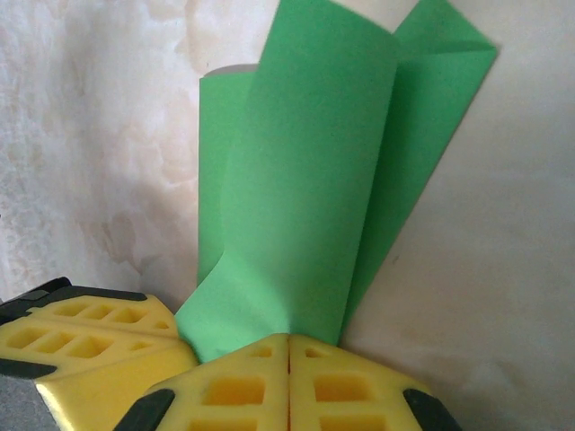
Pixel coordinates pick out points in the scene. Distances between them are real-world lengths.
Distance (the spot at (x=246, y=307), the spot at (x=312, y=248)) = 2.9 cm
Distance (the spot at (x=335, y=83), the spot at (x=112, y=324)) = 10.6 cm
Distance (the spot at (x=495, y=330), the spot at (x=71, y=312)) = 13.7 cm
